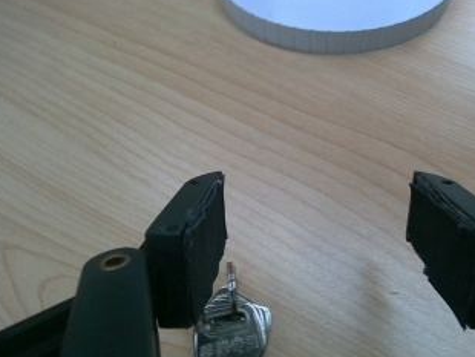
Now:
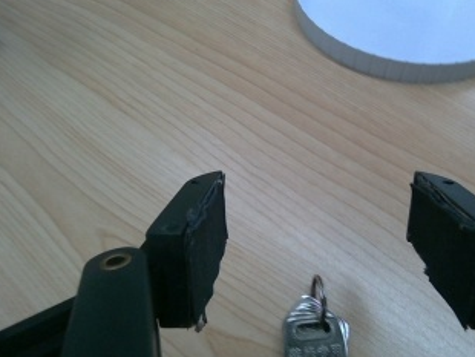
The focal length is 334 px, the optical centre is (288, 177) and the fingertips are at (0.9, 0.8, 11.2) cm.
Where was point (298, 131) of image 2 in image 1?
[219, 114]
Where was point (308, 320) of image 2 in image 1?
[222, 312]
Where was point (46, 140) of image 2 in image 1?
out of view
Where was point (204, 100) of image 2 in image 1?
[120, 93]
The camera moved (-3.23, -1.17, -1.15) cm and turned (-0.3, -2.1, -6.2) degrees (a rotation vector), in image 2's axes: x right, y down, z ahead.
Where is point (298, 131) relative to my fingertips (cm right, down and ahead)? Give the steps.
In image 1: (219, 114)
Lens distortion: small
Without the rotation = (219, 114) rotated by (0.3, 2.1, 6.2) degrees = (239, 106)
Shift in x = 239 - 298 = -59 px
Pixels from centre = 239 - 288 = -49 px
Depth = (focal length * move right - pixels from centre * move ahead) / shift = (334 * (-3.23) - (-49) * (-1.15)) / (-59) = (-1078.82 - 56.35) / (-59) = -1135.17 / (-59) = 19.2 cm
Right of the camera = (x - centre x) * depth / focal length = (298 - 288) * 19.2 / 334 = 0.6 cm
Down from the camera = (y - centre y) * depth / focal length = (131 - 177) * 19.2 / 334 = -2.6 cm
From the fingertips = (right, down, depth) - fingertips = (0.6, -2.6, 19.2) - (0.9, 0.8, 11.2) = (-0.3, -3.4, 8.0) cm
Between the fingers? no
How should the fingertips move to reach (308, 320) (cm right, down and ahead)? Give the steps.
In image 1: (222, 312)
Lens distortion: small
Without the rotation = (222, 312) rotated by (0.3, 2.1, 6.2) degrees = (221, 302)
Shift in x = 221 - 308 = -87 px
Pixels from centre = 221 - 288 = -67 px
Depth = (focal length * move right - pixels from centre * move ahead) / shift = (334 * (-3.23) - (-67) * (-1.15)) / (-87) = (-1078.82 - 77.05) / (-87) = -1155.87 / (-87) = 13.3 cm
Right of the camera = (x - centre x) * depth / focal length = (308 - 288) * 13.3 / 334 = 0.8 cm
Down from the camera = (y - centre y) * depth / focal length = (320 - 177) * 13.3 / 334 = 5.7 cm
From the fingertips = (right, down, depth) - fingertips = (0.8, 5.7, 13.3) - (0.9, 0.8, 11.2) = (-0.1, 4.9, 2.1) cm
Between the fingers? no
